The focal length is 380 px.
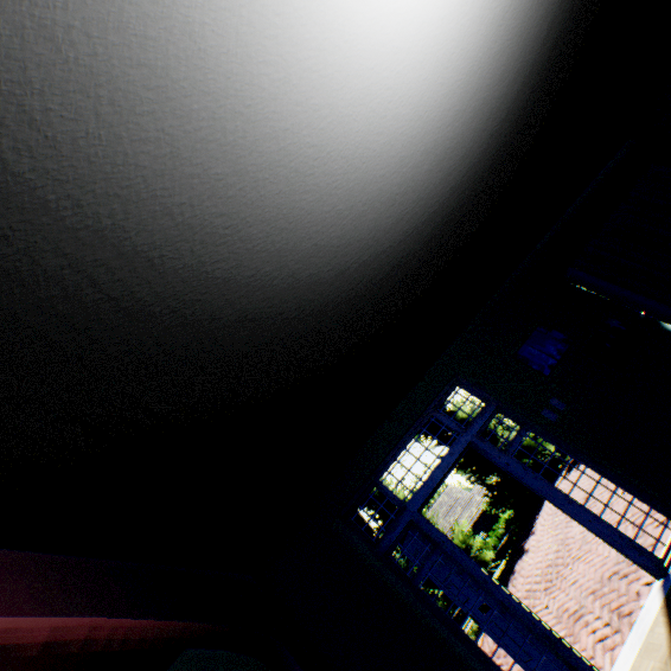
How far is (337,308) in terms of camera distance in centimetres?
294

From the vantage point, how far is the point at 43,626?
1758mm

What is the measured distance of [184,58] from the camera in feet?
4.62

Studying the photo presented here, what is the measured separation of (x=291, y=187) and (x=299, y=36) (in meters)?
0.64

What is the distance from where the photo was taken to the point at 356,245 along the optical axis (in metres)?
2.71

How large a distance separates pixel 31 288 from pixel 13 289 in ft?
0.17

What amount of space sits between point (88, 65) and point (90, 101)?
98mm

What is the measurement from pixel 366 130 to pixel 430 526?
4.13m

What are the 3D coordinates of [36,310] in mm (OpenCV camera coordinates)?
(-1136, -96, 1462)

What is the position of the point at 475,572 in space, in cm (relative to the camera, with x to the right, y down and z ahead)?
(153, 257, 405)

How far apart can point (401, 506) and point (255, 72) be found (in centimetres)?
455

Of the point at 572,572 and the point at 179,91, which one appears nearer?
the point at 179,91

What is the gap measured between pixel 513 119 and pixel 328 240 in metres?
2.38

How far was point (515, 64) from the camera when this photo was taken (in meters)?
3.03

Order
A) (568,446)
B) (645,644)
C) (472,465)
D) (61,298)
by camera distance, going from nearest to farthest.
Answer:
(61,298)
(645,644)
(568,446)
(472,465)

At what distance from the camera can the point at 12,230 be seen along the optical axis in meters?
1.30

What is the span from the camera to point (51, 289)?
4.81ft

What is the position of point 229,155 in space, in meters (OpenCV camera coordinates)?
(-0.47, -0.80, 1.71)

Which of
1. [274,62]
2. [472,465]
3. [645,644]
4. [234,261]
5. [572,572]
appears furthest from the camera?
[472,465]

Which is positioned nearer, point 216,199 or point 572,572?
point 216,199

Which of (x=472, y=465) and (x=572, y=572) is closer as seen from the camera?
(x=572, y=572)

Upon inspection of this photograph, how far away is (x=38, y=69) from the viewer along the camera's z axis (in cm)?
116

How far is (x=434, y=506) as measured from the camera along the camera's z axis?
137 ft
